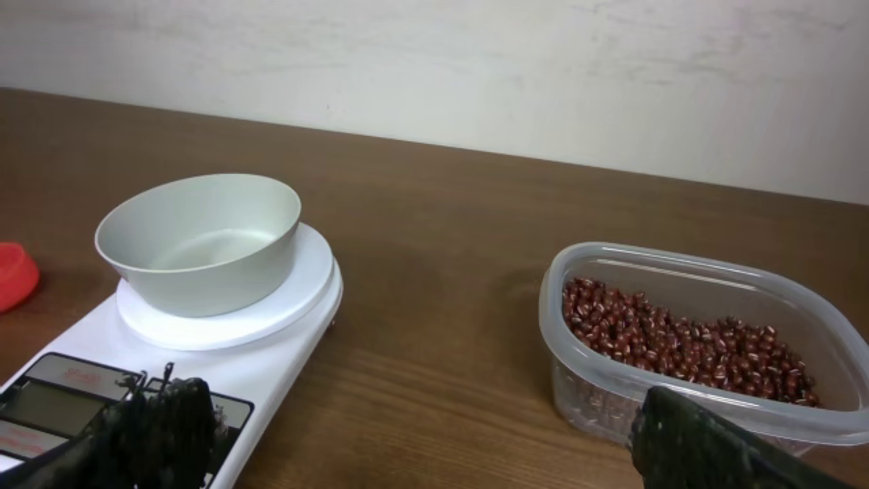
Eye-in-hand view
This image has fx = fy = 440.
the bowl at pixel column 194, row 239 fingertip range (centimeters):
30
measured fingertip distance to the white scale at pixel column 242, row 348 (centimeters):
22
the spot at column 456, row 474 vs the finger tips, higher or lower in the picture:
lower
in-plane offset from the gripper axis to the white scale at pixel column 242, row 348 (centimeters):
12 left; 10 down
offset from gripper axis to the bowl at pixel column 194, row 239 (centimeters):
18 left; 6 down
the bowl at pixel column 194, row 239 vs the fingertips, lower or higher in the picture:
higher
